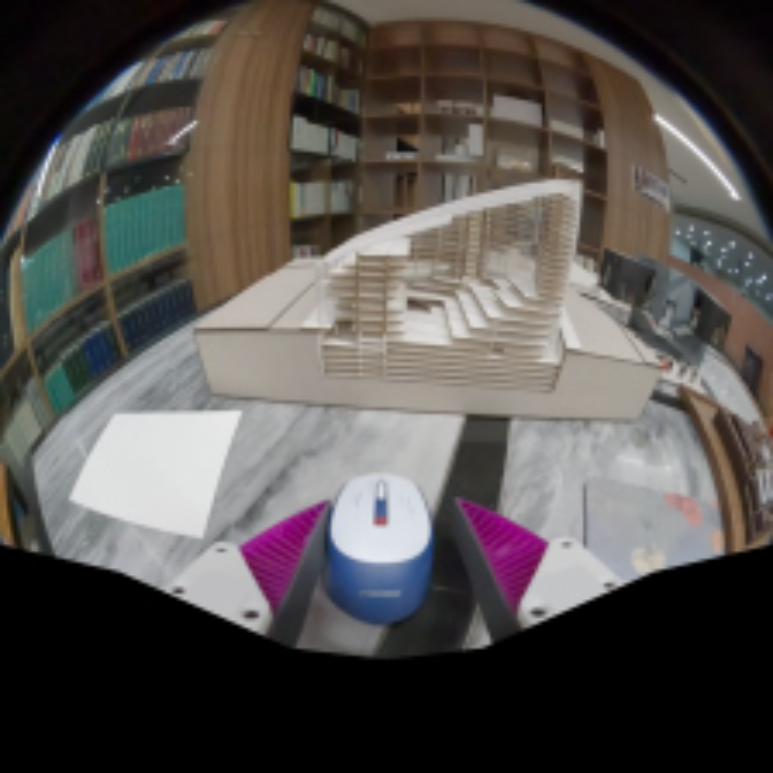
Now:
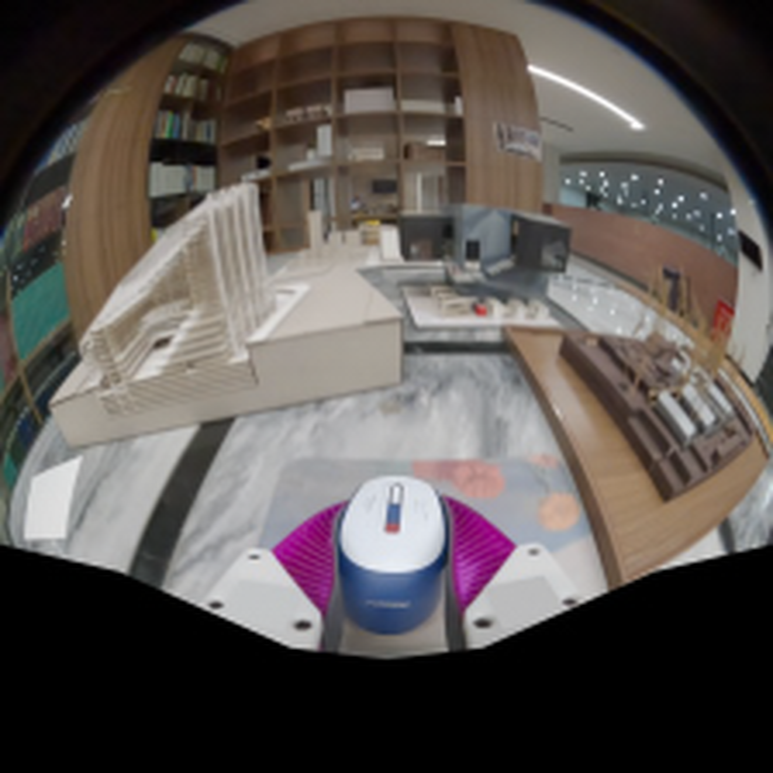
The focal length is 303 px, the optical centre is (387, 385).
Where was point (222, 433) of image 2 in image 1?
[502, 433]
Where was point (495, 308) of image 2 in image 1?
[673, 366]
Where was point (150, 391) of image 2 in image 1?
[422, 361]
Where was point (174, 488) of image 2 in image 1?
[459, 494]
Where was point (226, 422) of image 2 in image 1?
[499, 421]
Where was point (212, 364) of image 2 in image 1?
[521, 356]
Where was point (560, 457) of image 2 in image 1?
[717, 503]
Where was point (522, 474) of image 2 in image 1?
[705, 511]
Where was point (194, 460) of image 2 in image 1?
[478, 461]
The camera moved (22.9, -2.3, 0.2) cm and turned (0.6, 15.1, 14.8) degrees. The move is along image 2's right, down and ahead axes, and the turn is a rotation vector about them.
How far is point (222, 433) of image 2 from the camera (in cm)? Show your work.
Match in image 1: (502, 433)
Lens distortion: too large to triangulate
Depth: about 30.0 cm
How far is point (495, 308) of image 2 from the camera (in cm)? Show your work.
Match in image 1: (673, 366)
Lens distortion: too large to triangulate
Depth: about 51.4 cm
